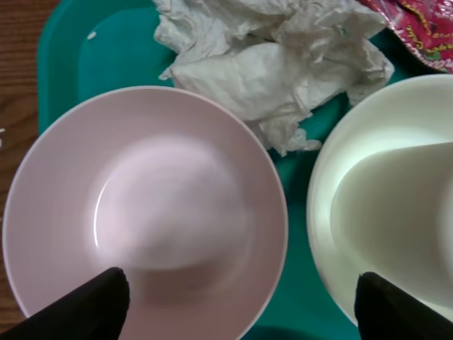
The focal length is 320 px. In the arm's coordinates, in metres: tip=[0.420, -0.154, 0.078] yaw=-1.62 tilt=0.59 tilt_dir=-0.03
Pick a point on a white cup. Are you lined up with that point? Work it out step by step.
White cup: pixel (440, 213)
Spot straight below the gripper: (242, 256)
Error right in the picture: about 0.058 m
Error up in the picture: about 0.022 m
Picture right, in the arm's axes = (cos(yaw), sin(yaw)) = (cos(-1.62), sin(-1.62)) = (-0.049, -0.999)
Picture up, in the arm's axes = (-sin(yaw), cos(yaw)) = (0.999, -0.049)
Move = error right * picture right + error up * picture up = 0.058 * (-0.049, -0.999) + 0.022 * (0.999, -0.049) = (0.019, -0.059) m
Target = tip + move = (0.420, -0.154) + (0.019, -0.059) = (0.439, -0.213) m
Distance to move = sqrt(0.019^2 + (-0.059)^2) = 0.062 m
Lined up (within 0.02 m)? 0.062 >= 0.02, so no
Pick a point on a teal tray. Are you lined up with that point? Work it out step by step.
Teal tray: pixel (105, 63)
Spot straight below the gripper: (242, 256)
Error right in the picture: about -0.083 m
Error up in the picture: about 0.110 m
Picture right, in the arm's axes = (cos(yaw), sin(yaw)) = (cos(-1.62), sin(-1.62)) = (-0.049, -0.999)
Picture up, in the arm's axes = (-sin(yaw), cos(yaw)) = (0.999, -0.049)
Move = error right * picture right + error up * picture up = -0.083 * (-0.049, -0.999) + 0.110 * (0.999, -0.049) = (0.114, 0.078) m
Target = tip + move = (0.420, -0.154) + (0.114, 0.078) = (0.534, -0.076) m
Distance to move = sqrt(0.114^2 + 0.078^2) = 0.138 m
Lined up (within 0.02 m)? 0.138 >= 0.02, so no
